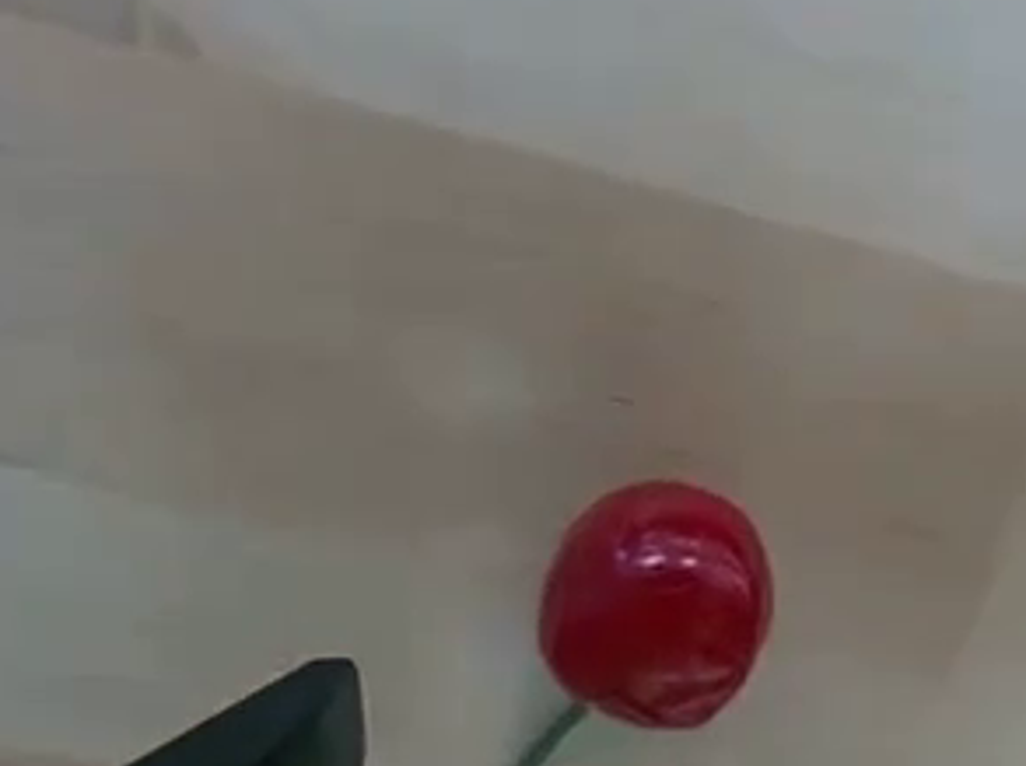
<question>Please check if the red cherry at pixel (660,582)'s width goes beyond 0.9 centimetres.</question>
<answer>Yes.</answer>
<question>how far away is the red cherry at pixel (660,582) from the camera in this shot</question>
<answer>Approximately 10 centimetres.</answer>
